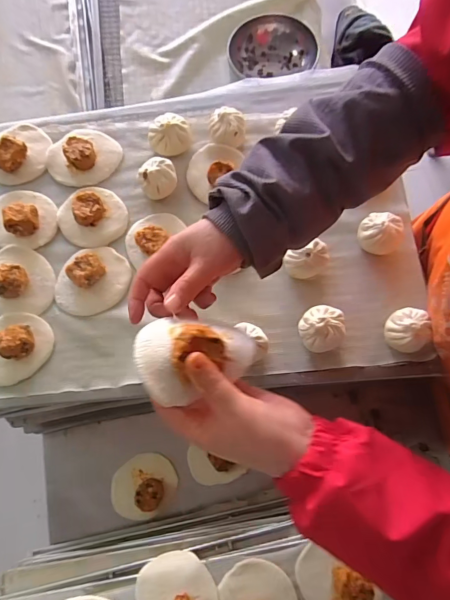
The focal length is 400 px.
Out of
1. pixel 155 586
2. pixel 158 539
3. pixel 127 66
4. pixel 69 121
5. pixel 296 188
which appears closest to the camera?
pixel 296 188

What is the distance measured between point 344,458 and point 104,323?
33.9 centimetres

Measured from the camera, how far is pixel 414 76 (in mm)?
344

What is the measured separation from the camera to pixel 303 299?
20.64 inches

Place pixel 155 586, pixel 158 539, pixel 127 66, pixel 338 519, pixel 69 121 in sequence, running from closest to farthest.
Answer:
pixel 338 519, pixel 155 586, pixel 158 539, pixel 69 121, pixel 127 66

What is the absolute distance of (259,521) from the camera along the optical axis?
1.655 feet

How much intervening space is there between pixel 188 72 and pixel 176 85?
0.111 feet

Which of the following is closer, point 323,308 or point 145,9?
point 323,308

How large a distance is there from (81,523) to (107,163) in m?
0.53

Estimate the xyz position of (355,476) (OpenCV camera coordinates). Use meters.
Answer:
(0.092, 0.125, 0.272)

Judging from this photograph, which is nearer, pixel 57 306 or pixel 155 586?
pixel 155 586

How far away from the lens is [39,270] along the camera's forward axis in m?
0.53

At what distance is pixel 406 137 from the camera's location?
14.34 inches

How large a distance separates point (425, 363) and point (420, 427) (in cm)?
17.2

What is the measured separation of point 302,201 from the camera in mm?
349

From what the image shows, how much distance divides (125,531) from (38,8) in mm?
908

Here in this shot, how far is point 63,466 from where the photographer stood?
57.1cm

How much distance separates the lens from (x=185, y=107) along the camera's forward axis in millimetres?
611

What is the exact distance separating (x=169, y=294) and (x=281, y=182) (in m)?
0.13

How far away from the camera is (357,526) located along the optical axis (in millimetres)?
271

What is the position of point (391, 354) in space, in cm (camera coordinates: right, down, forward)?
(21.2, 7.1, 50.3)

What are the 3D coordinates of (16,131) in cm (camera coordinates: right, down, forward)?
(-30.0, -24.0, 58.3)
